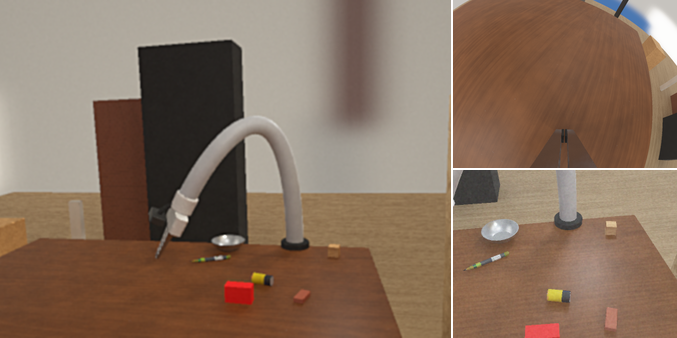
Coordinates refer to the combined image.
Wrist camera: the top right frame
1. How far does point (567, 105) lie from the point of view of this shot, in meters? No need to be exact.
0.13 m
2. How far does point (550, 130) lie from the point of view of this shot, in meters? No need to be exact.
0.11 m
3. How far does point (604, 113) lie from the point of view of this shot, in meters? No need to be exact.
0.14 m
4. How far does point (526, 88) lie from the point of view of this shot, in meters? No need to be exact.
0.13 m
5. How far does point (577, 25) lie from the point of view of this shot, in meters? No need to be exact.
0.24 m
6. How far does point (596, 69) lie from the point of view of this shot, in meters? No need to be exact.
0.18 m
